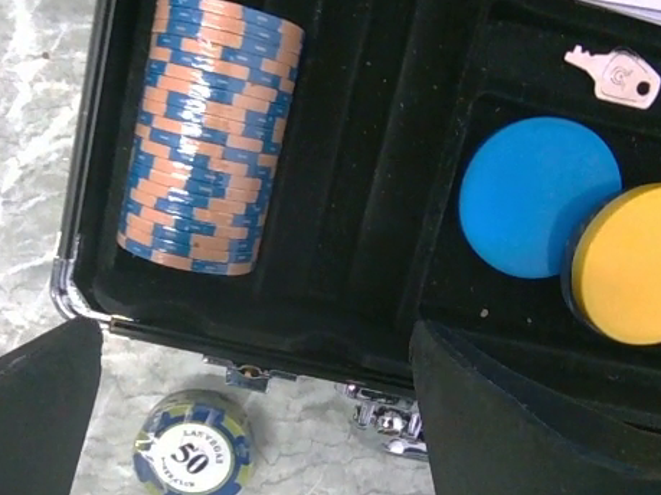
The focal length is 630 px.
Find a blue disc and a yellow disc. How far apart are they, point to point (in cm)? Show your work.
Blue disc: pixel (542, 176), depth: about 18.8 cm
Yellow disc: pixel (653, 264), depth: about 18.4 cm
Gap in the image plane: about 4.1 cm
Depth gap = 18.8 - 18.4 = 0.4 cm
Total distance = sqrt(gap in the image plane^2 + depth gap^2) = sqrt(4.1^2 + 0.4^2) = 4.1 cm
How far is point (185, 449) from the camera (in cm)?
20.9
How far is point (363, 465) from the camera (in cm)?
22.4
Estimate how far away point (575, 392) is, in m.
0.180
